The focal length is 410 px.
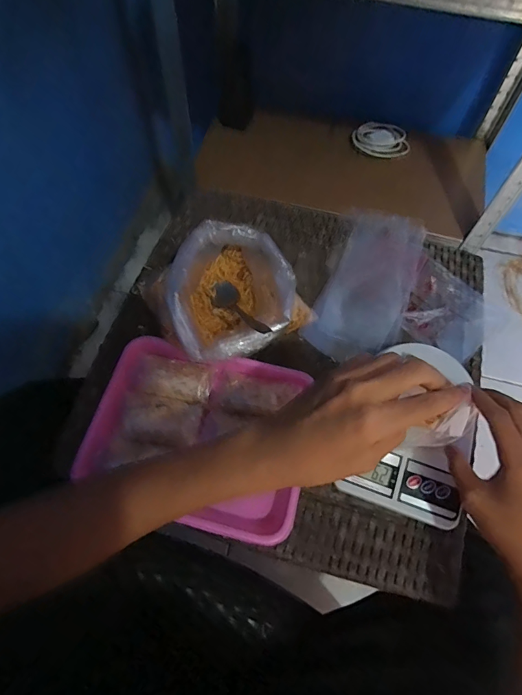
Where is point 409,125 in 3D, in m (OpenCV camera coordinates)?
(0.319, -0.477, 0.883)

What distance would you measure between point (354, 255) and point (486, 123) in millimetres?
559

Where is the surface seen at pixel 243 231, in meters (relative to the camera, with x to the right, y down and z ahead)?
(-0.019, -0.132, 0.467)

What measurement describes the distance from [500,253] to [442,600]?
992mm

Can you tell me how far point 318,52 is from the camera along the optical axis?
79.2 centimetres

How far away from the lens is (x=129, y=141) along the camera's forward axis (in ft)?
3.082

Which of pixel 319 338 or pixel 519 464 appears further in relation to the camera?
pixel 319 338

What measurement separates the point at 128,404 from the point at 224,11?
803 millimetres

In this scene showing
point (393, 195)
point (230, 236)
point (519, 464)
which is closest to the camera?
point (519, 464)

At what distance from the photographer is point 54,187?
79.5 centimetres

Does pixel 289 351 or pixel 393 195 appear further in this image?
pixel 393 195

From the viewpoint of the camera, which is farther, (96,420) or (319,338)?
(319,338)

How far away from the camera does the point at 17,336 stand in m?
0.875

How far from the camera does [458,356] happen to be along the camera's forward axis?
49.4 centimetres

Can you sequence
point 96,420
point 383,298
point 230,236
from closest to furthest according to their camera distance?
point 96,420
point 230,236
point 383,298

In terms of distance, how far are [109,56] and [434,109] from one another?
67.5cm

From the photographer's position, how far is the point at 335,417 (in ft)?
0.899

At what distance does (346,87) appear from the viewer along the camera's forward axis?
821mm

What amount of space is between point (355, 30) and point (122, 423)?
0.810m

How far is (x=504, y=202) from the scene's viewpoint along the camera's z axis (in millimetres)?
675

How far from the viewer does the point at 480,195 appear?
0.804 m

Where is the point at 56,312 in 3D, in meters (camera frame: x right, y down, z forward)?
(-0.468, -0.081, 0.939)

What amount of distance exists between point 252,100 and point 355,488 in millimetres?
787
